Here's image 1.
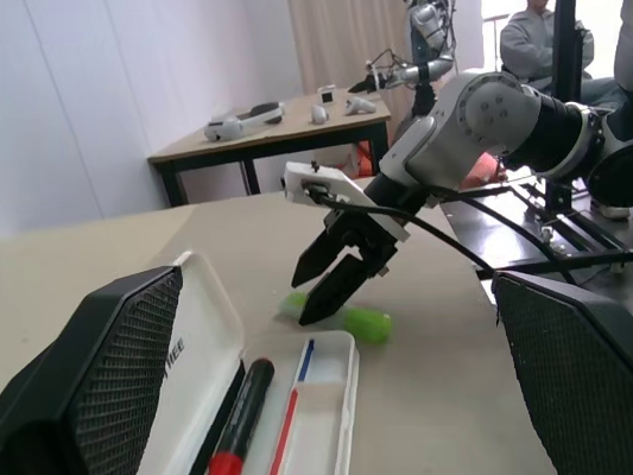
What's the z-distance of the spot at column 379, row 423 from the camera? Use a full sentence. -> From the viewpoint of this photo, the spot at column 379, row 423 is 10.5 inches away.
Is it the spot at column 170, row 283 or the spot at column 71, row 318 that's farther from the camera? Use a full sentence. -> Ranking the spot at column 170, row 283 and the spot at column 71, row 318 by depth, the farther comes out as the spot at column 170, row 283.
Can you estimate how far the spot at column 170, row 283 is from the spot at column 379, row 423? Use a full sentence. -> The distance separating the spot at column 379, row 423 and the spot at column 170, row 283 is roughly 8.2 inches.
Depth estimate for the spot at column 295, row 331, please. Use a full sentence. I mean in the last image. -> The distance from the camera to the spot at column 295, row 331 is 15.0 inches.
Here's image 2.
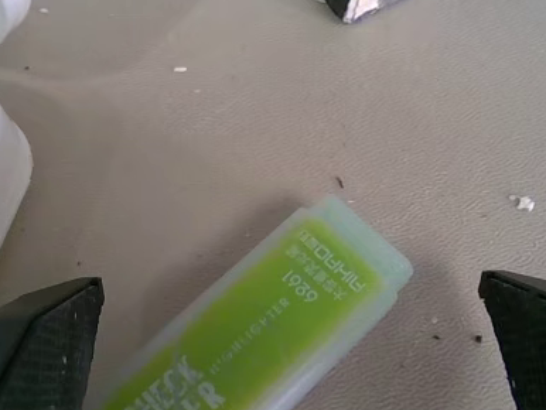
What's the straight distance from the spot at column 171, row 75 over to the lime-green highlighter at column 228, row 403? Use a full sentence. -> Measured in 3D, the distance from the spot at column 171, row 75 to the lime-green highlighter at column 228, row 403 is 3.1 inches.
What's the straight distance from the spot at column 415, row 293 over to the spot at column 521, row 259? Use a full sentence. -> In the real scene, the spot at column 415, row 293 and the spot at column 521, row 259 are separated by 0.9 inches, point to point.
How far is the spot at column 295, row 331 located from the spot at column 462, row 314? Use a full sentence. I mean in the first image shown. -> A string stretched from the spot at column 295, row 331 to the spot at column 462, row 314 would measure 5.2 inches.
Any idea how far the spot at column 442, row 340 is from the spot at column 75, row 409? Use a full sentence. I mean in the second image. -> The distance of the spot at column 442, row 340 from the spot at column 75, row 409 is about 2.7 inches.
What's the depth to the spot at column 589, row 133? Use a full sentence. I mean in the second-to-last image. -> The distance from the camera to the spot at column 589, row 133 is 14.3 inches.
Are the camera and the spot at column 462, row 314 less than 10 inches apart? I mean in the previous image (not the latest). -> No
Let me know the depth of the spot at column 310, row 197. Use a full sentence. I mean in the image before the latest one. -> The spot at column 310, row 197 sits 14.0 inches from the camera.
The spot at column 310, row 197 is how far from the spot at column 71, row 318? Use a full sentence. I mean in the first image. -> As the crow flies, the spot at column 71, row 318 to the spot at column 310, row 197 is 11.5 inches.
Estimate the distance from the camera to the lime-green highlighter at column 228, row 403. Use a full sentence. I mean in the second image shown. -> Looking through the camera, the lime-green highlighter at column 228, row 403 is about 3.4 inches away.
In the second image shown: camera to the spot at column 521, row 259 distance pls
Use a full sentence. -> Measured from the camera, the spot at column 521, row 259 is 4.5 inches away.
